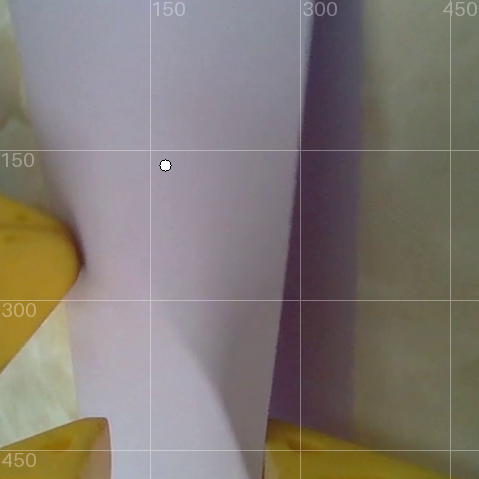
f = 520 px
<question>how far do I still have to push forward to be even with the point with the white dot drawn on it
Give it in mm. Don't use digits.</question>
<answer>thirty-seven millimetres</answer>
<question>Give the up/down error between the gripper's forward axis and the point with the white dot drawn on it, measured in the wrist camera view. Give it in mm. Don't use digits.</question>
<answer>forty-one millimetres up</answer>
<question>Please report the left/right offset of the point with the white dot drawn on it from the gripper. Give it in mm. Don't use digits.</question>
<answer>three millimetres left</answer>
